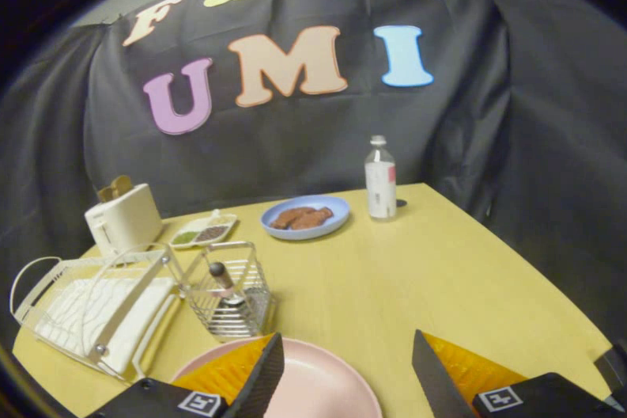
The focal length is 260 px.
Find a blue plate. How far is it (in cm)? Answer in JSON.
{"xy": [315, 202], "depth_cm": 65.2}
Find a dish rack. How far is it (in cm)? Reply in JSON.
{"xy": [231, 322], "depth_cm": 27.8}
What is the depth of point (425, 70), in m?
0.647
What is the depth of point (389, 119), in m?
0.738
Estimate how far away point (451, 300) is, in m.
0.335
